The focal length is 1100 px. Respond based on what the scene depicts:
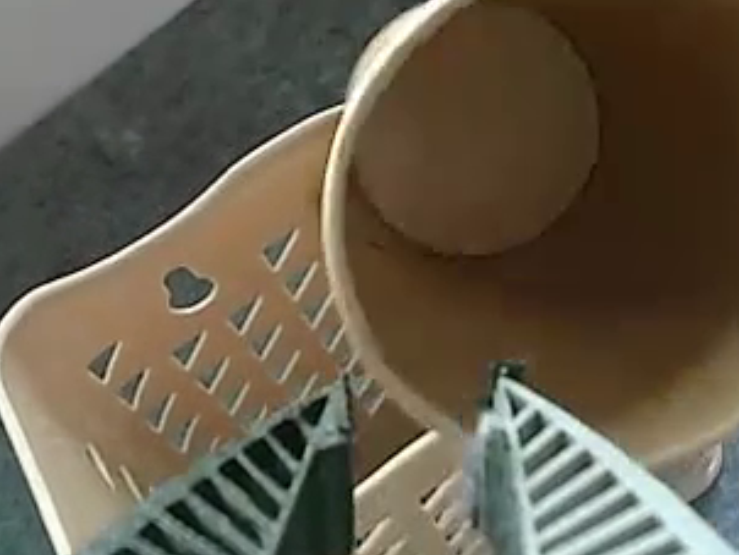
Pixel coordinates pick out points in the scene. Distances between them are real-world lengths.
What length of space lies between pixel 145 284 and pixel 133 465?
2.06 inches

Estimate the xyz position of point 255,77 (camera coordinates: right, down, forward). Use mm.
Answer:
(-47, -83, 457)

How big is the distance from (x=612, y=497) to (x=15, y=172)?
15.76 inches

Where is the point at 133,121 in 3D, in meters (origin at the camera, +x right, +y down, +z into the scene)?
(-0.099, -0.066, 0.461)

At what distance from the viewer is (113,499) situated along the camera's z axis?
243 millimetres

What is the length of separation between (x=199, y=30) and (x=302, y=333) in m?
0.233

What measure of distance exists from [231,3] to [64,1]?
0.071 m

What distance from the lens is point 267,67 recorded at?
18.00 inches

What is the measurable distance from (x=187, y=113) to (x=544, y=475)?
36.8 centimetres

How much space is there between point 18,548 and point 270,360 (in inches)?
5.96

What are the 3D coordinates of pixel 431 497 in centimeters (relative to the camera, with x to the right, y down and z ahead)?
(1.3, 4.4, 22.4)

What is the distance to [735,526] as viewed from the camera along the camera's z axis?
33.0 centimetres

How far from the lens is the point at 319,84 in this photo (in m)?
0.446

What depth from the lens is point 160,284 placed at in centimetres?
24.4

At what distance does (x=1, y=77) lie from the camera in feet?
1.487

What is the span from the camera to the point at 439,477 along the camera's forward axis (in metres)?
0.215

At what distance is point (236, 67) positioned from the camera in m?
0.462

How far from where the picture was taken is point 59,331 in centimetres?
23.7
